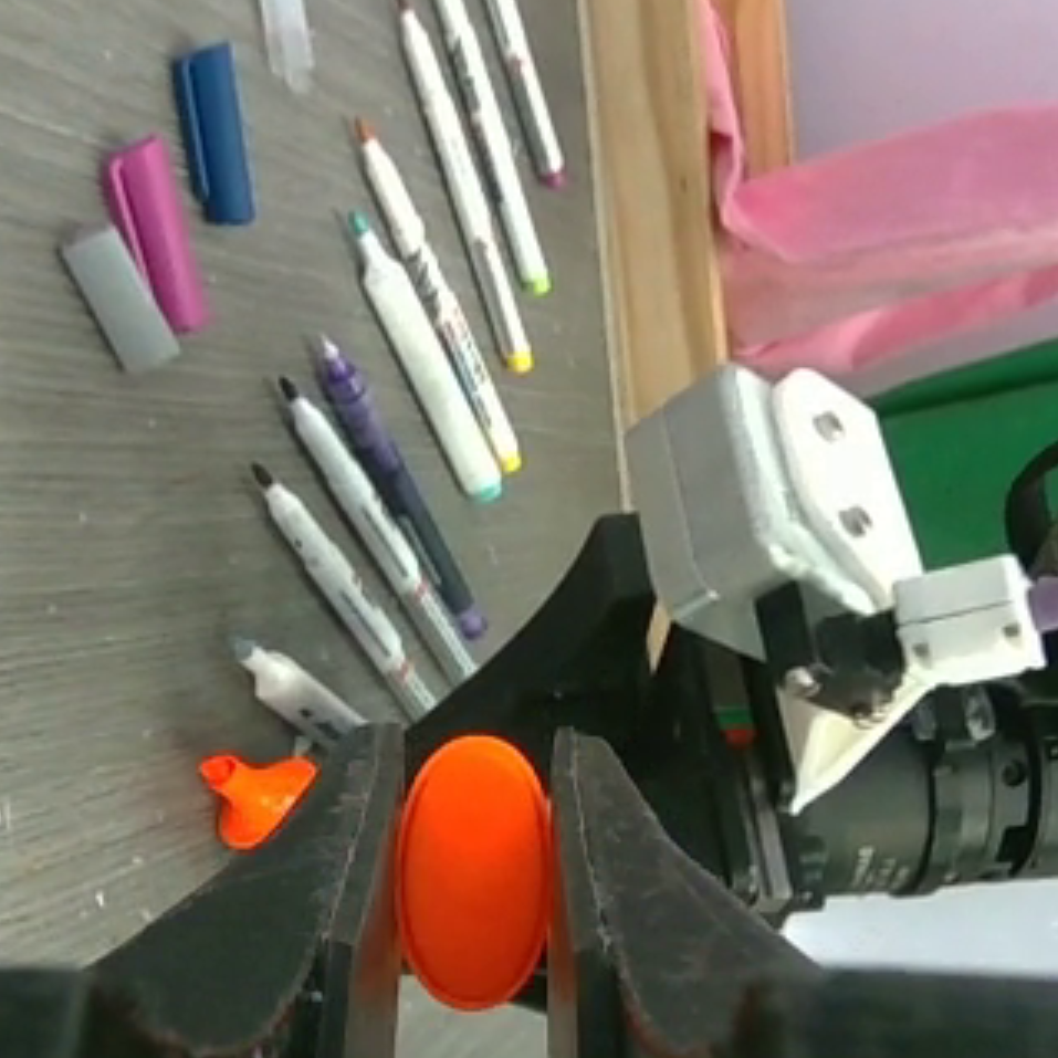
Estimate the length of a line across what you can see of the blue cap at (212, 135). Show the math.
Actual size ≈ 4.0 cm
Endpoints: (199, 46), (226, 224)
Size in pixels = √((226 - 199)² + (224 - 46)²) = 180 px
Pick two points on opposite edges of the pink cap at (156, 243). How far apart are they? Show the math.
Actual size ≈ 4.0 cm
Endpoints: (128, 146), (182, 334)
Size in pixels = √((182 - 128)² + (334 - 146)²) = 196 px
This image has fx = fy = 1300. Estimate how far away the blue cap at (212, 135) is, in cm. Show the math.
Depth = focal length · actual size / size in pixels = 1300 · 4.0 / 180 = 28.9 cm
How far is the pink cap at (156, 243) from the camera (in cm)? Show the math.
Depth = focal length · actual size / size in pixels = 1300 · 4.0 / 196 = 26.5 cm
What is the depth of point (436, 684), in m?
0.412
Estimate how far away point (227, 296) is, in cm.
31.8
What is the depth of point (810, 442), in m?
0.211
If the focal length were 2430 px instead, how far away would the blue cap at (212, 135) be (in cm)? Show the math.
Depth = focal length · actual size / size in pixels = 2430 · 4.0 / 180 = 54.0 cm
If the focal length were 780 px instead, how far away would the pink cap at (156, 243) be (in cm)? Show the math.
Depth = focal length · actual size / size in pixels = 780 · 4.0 / 196 = 15.9 cm
